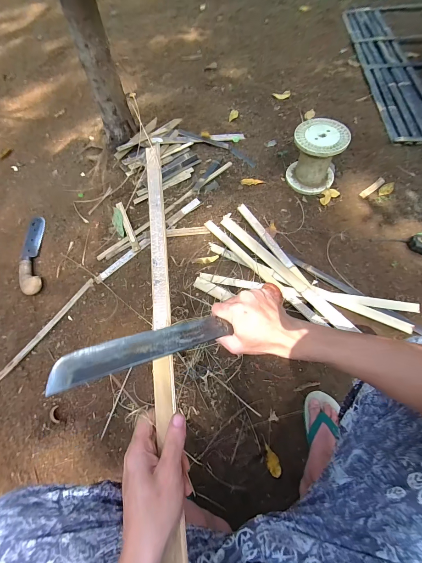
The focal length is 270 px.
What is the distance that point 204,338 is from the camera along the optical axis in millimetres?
353

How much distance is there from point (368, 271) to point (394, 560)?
0.779 meters

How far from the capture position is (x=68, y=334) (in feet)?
2.971

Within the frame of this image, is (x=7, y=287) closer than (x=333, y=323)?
No

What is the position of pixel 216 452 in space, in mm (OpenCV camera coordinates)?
(14, 452, 702)

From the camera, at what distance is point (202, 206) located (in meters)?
1.050

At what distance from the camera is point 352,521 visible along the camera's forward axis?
390mm

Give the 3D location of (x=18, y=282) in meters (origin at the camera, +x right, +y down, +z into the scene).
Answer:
(-0.731, 0.004, 1.008)

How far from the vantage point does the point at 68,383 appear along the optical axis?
0.271 meters

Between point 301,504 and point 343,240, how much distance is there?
83.9cm

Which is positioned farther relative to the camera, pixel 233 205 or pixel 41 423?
pixel 233 205

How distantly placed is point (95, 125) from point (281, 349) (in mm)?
1631

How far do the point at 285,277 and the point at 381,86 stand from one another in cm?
149.3

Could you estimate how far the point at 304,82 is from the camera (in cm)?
160.8

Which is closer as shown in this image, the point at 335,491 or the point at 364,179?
the point at 335,491

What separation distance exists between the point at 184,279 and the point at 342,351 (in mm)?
668

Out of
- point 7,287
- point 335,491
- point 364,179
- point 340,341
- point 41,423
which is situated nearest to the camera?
point 340,341

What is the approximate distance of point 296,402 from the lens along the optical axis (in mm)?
752

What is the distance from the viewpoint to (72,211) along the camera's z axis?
114.4cm

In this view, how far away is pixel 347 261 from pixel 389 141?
2.524 ft

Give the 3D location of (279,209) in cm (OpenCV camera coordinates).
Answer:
(28.5, -30.0, 111.0)

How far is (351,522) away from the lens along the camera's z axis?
15.37 inches

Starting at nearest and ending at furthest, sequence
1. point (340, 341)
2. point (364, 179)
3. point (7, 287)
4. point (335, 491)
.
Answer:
point (340, 341) → point (335, 491) → point (7, 287) → point (364, 179)
